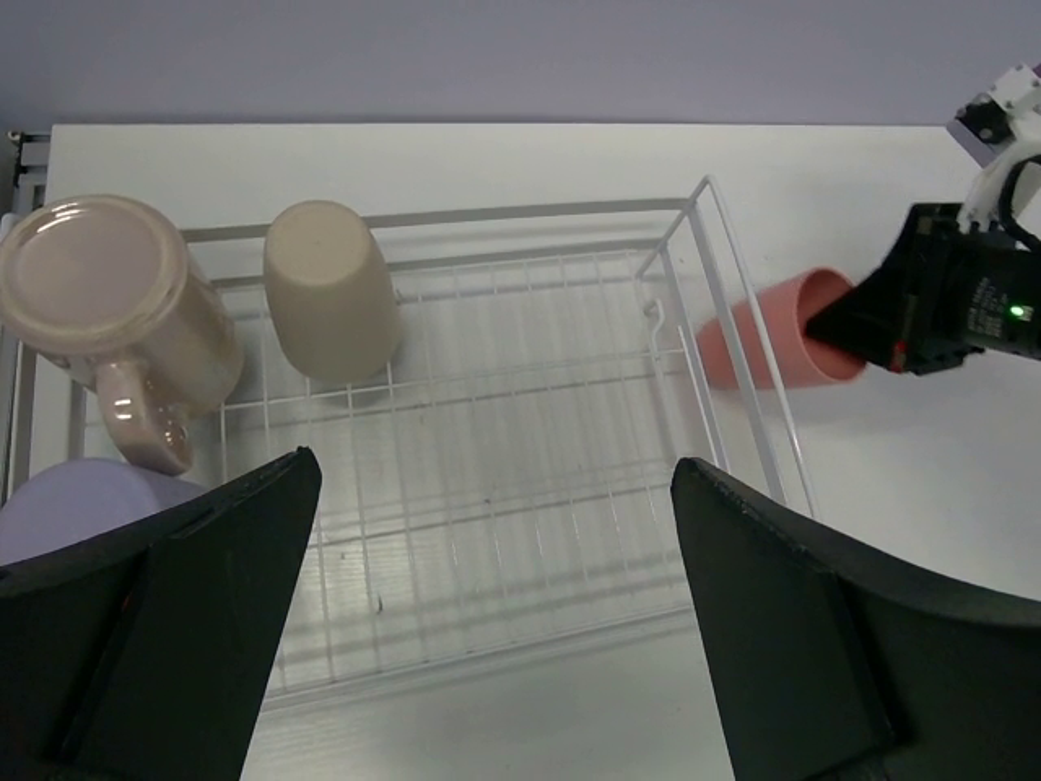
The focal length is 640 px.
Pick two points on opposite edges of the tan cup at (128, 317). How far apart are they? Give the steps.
Physical span ≈ 13.3 cm
Endpoints: (34, 213), (211, 409)
Span in the image = sqrt((211 - 34)^2 + (409 - 213)^2) = 264 px
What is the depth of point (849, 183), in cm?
60.5
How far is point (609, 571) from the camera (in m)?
0.45
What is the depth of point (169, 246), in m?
0.30
